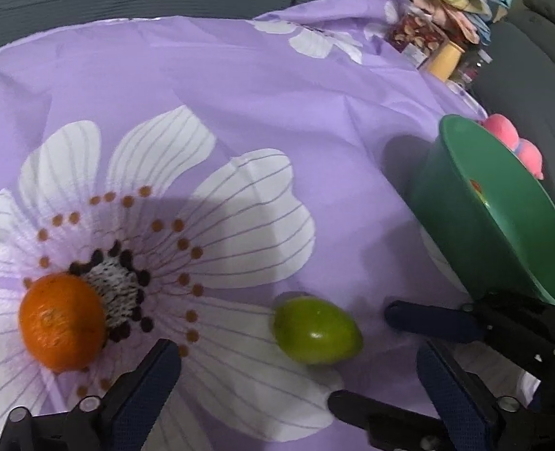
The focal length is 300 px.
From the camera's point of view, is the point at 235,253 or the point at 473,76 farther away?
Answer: the point at 473,76
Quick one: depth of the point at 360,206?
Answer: 182 mm
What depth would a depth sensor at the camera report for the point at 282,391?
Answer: 129 mm
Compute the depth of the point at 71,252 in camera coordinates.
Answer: 113 mm
